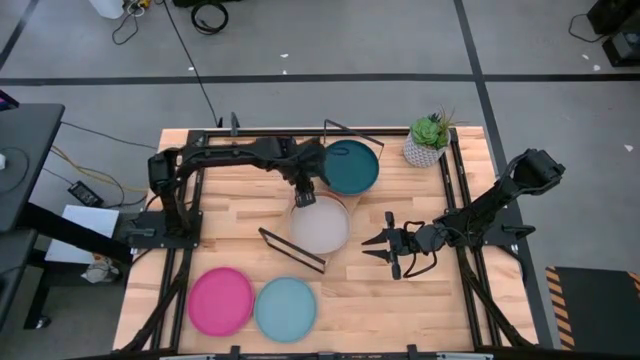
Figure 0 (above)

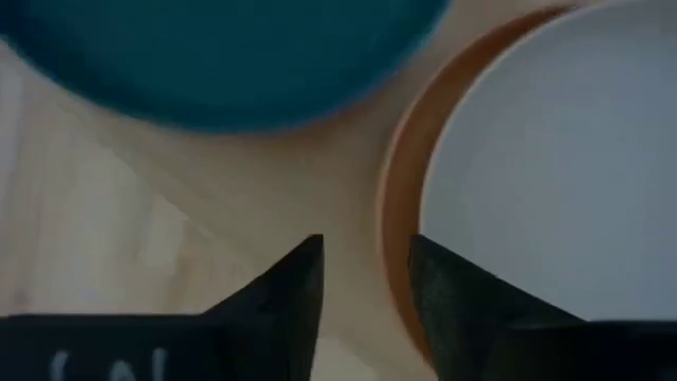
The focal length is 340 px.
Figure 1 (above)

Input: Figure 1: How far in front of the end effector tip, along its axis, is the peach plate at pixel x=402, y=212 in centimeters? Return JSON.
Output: {"estimate_cm": 4.0}
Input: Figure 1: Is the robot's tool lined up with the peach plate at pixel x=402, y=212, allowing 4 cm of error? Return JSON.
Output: {"estimate": true}
